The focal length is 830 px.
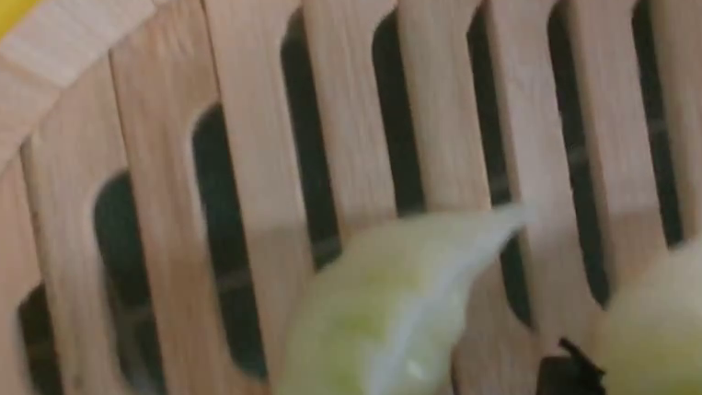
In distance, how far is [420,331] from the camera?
0.11m

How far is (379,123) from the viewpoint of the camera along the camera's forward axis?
0.14m

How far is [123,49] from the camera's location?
131 mm

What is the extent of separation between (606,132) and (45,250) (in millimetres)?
92

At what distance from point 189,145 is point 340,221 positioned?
1.05 inches

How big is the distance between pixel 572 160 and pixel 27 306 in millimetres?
90

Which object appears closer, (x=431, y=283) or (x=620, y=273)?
(x=431, y=283)

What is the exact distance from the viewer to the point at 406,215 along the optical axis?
0.442 ft

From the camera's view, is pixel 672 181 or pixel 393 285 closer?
pixel 393 285

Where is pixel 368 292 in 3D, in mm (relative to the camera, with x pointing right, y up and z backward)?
(2, -13, -117)

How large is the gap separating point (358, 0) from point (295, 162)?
28 mm

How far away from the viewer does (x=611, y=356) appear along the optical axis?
0.13 metres

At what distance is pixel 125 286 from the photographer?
13.1 cm

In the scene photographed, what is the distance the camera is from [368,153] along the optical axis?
13.6cm

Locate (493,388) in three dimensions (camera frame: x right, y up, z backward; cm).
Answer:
(2.3, -3.1, -13.5)

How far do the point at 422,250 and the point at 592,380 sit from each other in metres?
0.03

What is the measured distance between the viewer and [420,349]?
11.5 centimetres

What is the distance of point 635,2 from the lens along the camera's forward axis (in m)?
0.14

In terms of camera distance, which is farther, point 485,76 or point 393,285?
point 485,76

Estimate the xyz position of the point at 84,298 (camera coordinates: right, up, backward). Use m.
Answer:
(-0.040, -0.015, -0.130)

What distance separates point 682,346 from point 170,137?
0.08 metres
